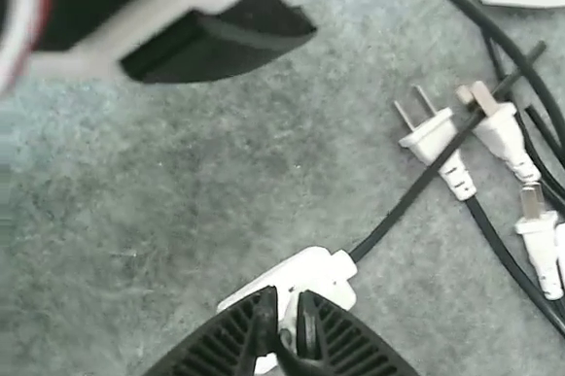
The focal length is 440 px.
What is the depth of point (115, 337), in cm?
16.9
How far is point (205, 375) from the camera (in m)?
0.09
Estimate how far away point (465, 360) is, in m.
0.20
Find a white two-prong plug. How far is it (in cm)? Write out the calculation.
Pixel: (537, 225)
Edge pixels: (534, 184), (541, 289)
Span in pixels = √((541 − 534)² + (289 − 184)²) = 105 px
Actual span ≈ 4.8 cm
Depth = focal length × actual span / span in pixels = 440 × 4.8 / 105 = 20.1 cm
